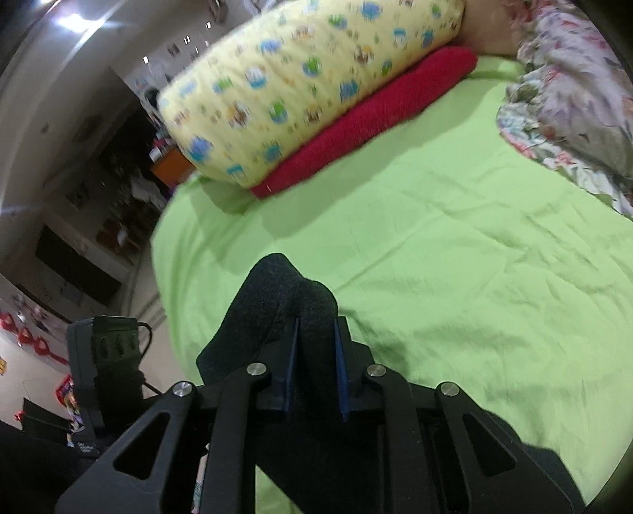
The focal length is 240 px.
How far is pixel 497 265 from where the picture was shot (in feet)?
0.512

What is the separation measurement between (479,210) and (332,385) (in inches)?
7.69

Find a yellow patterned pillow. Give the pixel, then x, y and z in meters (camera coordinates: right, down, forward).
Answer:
(308, 87), at (-0.008, -0.218, 0.250)

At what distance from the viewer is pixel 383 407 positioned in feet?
0.201

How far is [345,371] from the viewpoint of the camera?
0.078 metres

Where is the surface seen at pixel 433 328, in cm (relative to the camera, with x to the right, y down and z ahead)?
(9.0, 5.1, 16.4)

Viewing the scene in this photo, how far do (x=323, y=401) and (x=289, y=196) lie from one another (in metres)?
0.293

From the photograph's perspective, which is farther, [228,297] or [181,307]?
[181,307]

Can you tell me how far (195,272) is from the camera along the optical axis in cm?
35.7

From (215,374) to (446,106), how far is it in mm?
428

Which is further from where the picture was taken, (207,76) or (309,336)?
(207,76)

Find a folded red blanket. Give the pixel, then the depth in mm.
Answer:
(376, 119), 297 mm

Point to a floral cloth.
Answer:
(573, 110)

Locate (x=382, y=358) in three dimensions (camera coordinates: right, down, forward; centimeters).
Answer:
(5.3, 7.6, 17.6)

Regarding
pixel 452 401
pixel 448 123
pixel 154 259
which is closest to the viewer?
pixel 452 401

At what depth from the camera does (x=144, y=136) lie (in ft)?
9.914

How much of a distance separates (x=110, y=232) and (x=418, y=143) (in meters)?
4.404

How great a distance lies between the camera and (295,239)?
293 mm

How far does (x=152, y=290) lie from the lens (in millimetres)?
2304

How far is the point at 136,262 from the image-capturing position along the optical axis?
3226 mm

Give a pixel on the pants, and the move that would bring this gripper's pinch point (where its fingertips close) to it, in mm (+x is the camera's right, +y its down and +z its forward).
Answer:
(285, 300), offset (-20, -11, 25)
